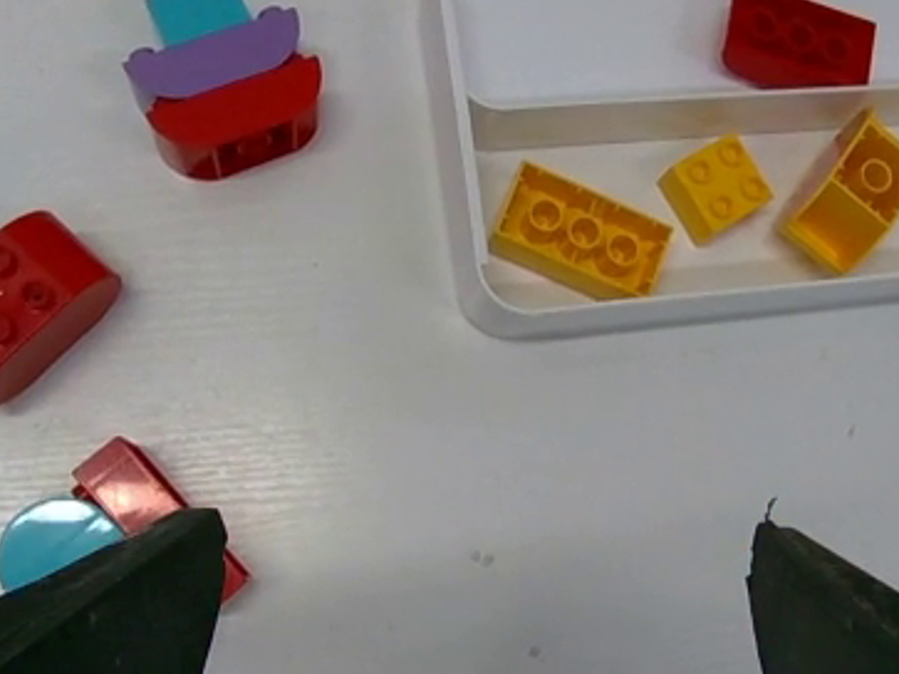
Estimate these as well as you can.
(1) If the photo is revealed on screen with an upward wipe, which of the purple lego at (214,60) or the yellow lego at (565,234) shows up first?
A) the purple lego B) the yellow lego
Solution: B)
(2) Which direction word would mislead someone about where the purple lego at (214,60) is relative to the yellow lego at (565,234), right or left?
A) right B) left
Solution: A)
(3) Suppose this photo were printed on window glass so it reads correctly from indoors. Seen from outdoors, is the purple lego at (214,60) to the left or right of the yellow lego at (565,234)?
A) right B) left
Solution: A)
